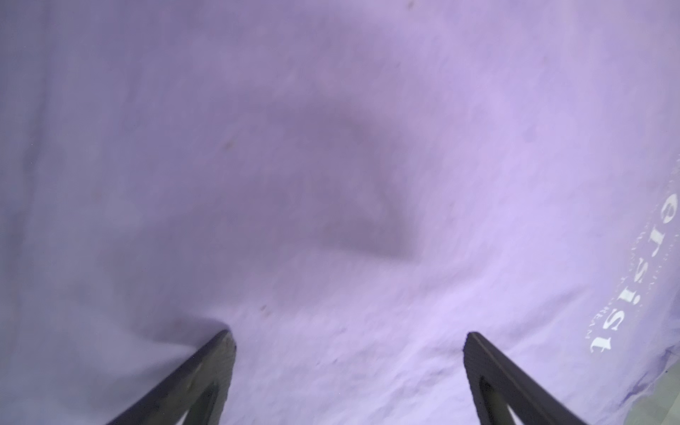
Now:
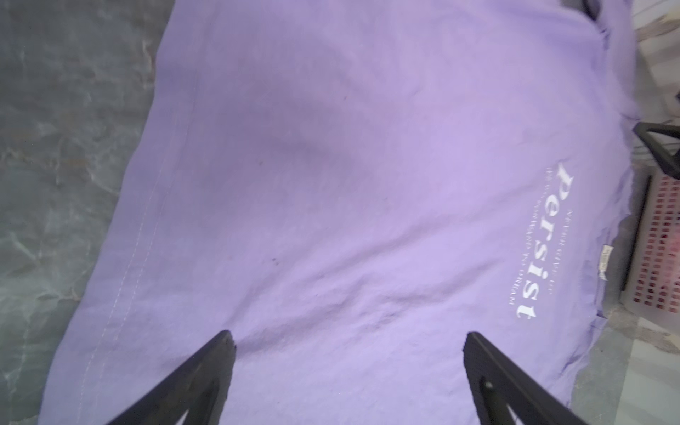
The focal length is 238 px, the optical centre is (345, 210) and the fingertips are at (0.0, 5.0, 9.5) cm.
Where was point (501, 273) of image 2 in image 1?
[585, 302]
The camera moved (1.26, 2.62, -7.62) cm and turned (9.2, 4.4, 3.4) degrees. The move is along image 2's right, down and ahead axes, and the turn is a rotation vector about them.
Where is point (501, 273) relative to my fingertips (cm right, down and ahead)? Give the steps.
Same point in image 1: (585, 302)
Lens distortion: small
Corrected for the turn = (585, 302) rotated by (-9.2, -4.4, -3.4) degrees = (572, 326)
Shift in x = 572 - 501 = 71 px
Pixels from centre = 572 - 345 = 227 px
Depth = (focal length * move right - pixels from centre * move ahead) / shift = (238 * 1.26 - 227 * (-7.62)) / 71 = (299.88 - (-1729.74)) / 71 = 2029.62 / 71 = 28.6 cm
Right of the camera ~ 18.7 cm
Down from the camera ~ 7.2 cm
From the fingertips = (right, down, depth) - fingertips = (18.7, 7.2, 28.6) - (0.0, 5.0, 9.5) = (18.7, 2.2, 19.1) cm
Between the fingers? no
